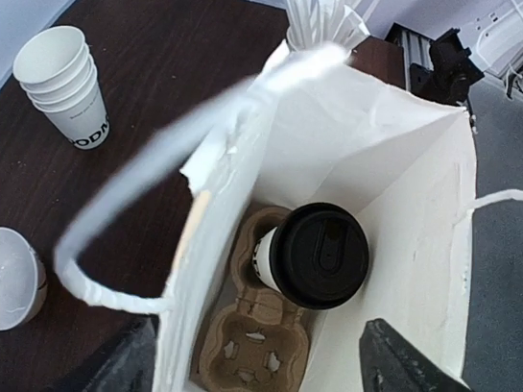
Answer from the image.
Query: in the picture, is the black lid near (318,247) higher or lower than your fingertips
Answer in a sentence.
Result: The black lid near (318,247) is higher in the picture.
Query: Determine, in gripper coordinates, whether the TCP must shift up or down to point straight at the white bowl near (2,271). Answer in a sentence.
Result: In gripper coordinates, the vertical direction toward the white bowl near (2,271) is down.
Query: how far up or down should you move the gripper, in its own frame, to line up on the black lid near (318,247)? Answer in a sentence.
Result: The gripper's vertical error to the black lid near (318,247), expressed in its own frame, is 0.069 meters down.
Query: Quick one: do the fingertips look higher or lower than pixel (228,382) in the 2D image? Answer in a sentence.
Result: In the 2D image, the fingertips appear higher than pixel (228,382).
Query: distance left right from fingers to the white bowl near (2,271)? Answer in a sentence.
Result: The TCP must translate sideways to align with the white bowl near (2,271), by 0.317 meters to the left.
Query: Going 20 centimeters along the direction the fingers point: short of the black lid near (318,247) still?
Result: No
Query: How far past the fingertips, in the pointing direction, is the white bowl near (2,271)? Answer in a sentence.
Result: The forward distance from the fingertips along the gripper's axis to the white bowl near (2,271) is 0.159 meters.
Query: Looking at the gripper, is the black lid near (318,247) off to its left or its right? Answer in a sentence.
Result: The black lid near (318,247) lies to the gripper's right.
